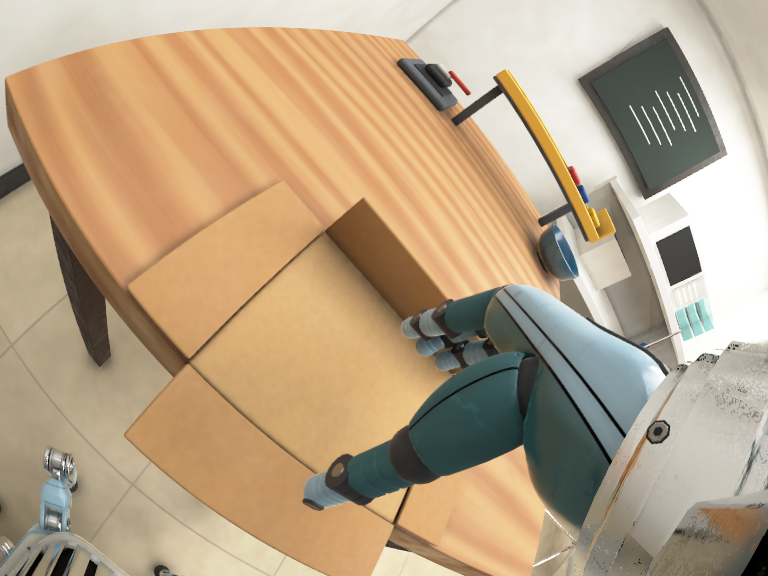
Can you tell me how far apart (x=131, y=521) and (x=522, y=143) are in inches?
127.09

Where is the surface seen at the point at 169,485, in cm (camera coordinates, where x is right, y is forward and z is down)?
(-58.0, 68.1, 53.4)

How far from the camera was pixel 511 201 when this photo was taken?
644 millimetres

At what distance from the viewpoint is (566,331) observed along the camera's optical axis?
73 millimetres

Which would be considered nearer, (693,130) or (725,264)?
(693,130)

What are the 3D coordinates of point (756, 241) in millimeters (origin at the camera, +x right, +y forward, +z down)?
(3605, 1822, -450)

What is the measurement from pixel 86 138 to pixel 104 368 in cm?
85.0

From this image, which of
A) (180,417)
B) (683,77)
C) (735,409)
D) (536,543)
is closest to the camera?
(735,409)

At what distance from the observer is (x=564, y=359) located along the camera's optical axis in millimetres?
66

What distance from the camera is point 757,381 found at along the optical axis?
0.079 ft

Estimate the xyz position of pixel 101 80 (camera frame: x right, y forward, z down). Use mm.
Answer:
(-203, 150, -149)

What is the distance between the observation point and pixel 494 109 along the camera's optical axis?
243.4cm

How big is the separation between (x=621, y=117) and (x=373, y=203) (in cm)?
275.2

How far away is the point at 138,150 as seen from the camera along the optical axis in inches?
6.42

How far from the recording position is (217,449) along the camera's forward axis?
0.446ft

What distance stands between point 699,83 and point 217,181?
329.4 cm

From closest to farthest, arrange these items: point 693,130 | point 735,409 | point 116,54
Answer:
point 735,409 < point 116,54 < point 693,130

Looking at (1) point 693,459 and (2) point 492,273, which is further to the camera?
(2) point 492,273

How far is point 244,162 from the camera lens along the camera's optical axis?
22.1cm

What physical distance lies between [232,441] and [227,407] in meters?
0.017

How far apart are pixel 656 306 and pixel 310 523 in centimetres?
358.5

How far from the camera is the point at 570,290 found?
287.5 centimetres

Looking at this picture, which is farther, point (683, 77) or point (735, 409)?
point (683, 77)
